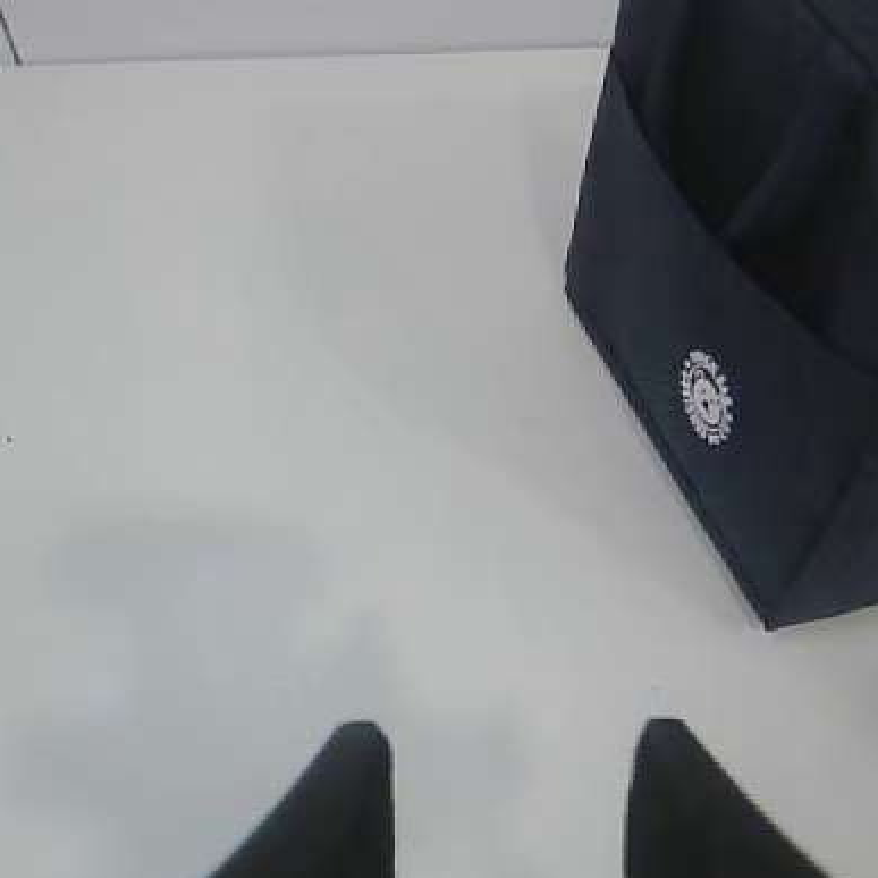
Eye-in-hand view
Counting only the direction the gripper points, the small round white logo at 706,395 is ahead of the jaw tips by 287 mm.
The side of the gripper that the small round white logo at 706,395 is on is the right.
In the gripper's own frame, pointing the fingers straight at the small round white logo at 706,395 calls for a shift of 74 mm to the right and 33 mm down.
